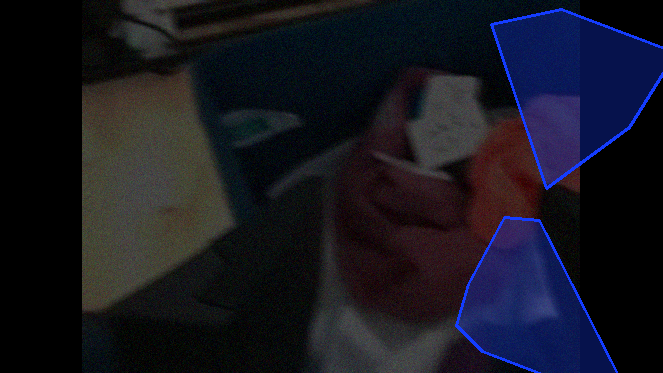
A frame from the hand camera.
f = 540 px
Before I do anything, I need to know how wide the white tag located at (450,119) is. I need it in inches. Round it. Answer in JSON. {"answer_in": 2}
